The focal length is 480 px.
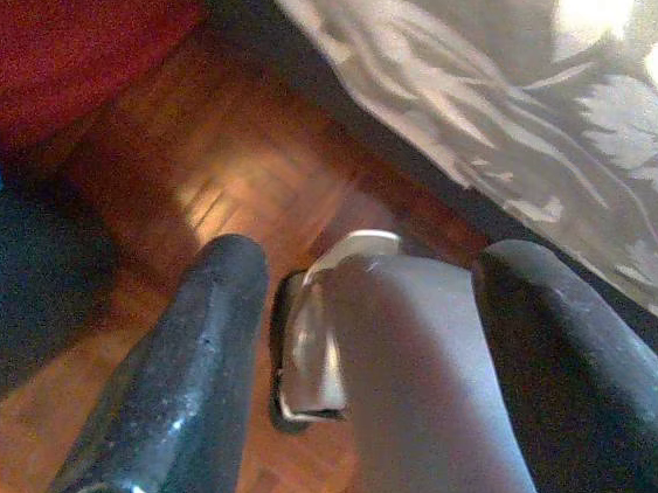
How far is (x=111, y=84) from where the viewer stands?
517 millimetres

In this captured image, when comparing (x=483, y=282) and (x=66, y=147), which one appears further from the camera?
(x=66, y=147)

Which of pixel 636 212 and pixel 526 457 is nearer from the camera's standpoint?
pixel 526 457

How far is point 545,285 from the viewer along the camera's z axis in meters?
0.08

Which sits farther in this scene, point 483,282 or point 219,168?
point 219,168

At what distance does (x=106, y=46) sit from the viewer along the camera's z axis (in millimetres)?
462

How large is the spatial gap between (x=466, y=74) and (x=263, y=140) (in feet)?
1.18

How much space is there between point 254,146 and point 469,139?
1.057 feet

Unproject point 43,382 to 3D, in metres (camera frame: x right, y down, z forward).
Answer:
(-0.343, 0.164, 0.568)

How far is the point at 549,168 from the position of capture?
30.3 centimetres

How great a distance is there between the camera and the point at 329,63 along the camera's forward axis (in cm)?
39.5

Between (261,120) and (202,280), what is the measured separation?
1.747 ft

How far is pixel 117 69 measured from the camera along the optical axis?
50.1 centimetres

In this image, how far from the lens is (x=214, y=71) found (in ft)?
1.87

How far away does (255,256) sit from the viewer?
0.10 m

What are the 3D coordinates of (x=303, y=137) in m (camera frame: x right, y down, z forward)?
(-0.033, -0.136, 0.584)

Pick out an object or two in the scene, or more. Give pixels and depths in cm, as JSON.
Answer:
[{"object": "brown wood floor", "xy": [194, 188], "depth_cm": 58.1}]

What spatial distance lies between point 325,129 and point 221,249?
51.5 cm
